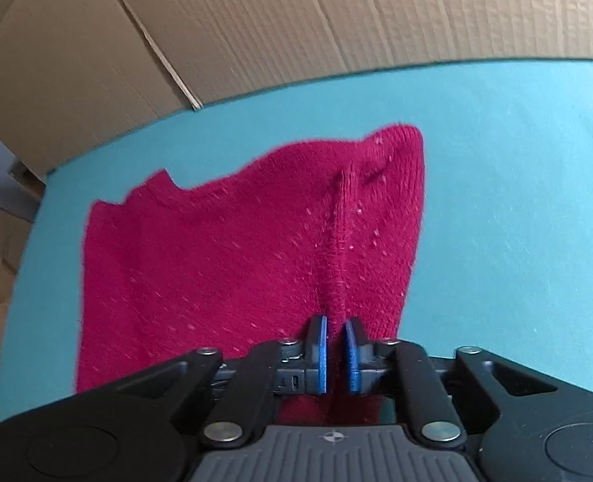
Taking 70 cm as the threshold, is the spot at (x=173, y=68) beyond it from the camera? Nope
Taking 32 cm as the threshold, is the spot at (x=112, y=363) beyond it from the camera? Nope
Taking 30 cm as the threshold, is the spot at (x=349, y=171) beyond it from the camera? Nope
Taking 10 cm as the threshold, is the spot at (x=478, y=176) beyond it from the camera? Yep
